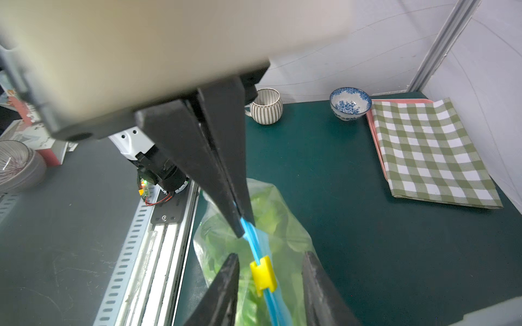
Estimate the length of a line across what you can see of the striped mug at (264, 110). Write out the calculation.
Actual size: about 11.3 cm
Endpoints: (257, 122), (277, 91)
Apparent size = sqrt((277 - 257)^2 + (122 - 91)^2) = 37 px
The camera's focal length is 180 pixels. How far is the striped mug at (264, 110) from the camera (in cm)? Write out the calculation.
Depth = focal length * actual size / apparent size = 180 * 11.3 / 37 = 55.0 cm
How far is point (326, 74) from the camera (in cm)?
60.9
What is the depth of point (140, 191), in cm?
45.8
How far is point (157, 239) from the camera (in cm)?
40.8
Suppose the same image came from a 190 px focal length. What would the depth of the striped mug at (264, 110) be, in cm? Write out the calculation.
Depth = focal length * actual size / apparent size = 190 * 11.3 / 37 = 58.0 cm
